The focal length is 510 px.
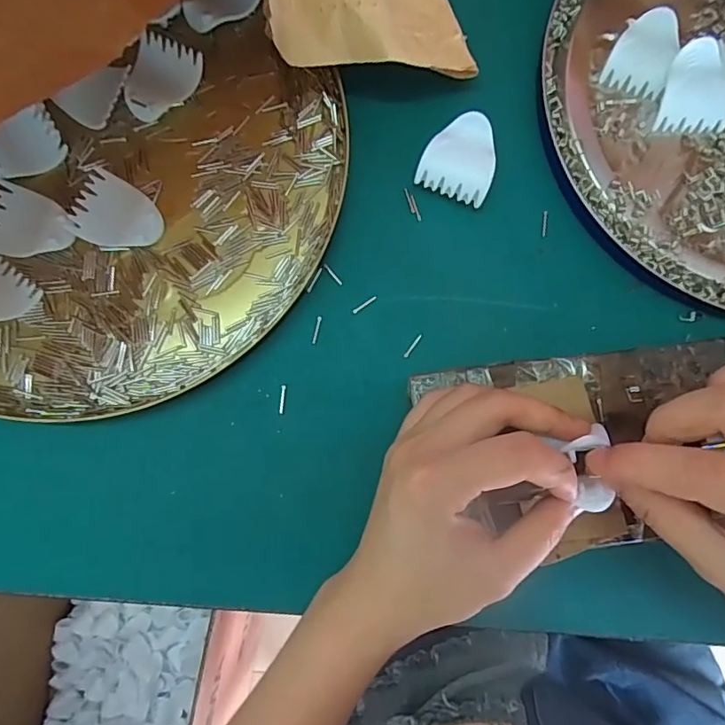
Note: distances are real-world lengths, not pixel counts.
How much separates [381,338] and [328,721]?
0.188 meters

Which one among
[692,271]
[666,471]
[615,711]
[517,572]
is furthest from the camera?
[615,711]

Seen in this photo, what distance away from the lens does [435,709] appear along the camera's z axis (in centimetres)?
32.0

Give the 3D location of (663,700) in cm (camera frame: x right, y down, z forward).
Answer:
(22.0, 24.7, 37.2)

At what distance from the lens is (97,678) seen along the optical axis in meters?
0.876

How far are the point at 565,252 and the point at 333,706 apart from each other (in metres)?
0.262

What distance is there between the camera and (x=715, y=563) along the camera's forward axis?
195 mm

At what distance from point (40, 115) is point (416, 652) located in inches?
16.18

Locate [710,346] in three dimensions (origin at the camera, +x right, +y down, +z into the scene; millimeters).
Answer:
(187, -8, 274)

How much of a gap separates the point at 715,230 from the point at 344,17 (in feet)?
0.759

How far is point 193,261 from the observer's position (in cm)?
29.2

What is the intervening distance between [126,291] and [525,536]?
0.244 meters

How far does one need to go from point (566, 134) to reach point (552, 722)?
1.175 ft

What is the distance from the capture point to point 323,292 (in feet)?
0.953

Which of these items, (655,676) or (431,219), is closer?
(431,219)

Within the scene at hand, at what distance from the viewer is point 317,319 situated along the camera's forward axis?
288 millimetres

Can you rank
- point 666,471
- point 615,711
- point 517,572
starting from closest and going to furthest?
1. point 666,471
2. point 517,572
3. point 615,711

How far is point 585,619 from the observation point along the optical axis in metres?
0.267

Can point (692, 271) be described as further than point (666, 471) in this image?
Yes

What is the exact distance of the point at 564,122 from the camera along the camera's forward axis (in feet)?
0.971

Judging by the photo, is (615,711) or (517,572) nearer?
(517,572)

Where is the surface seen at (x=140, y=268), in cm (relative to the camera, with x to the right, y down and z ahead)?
(-12.7, -5.4, 29.3)

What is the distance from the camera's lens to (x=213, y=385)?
0.283 m
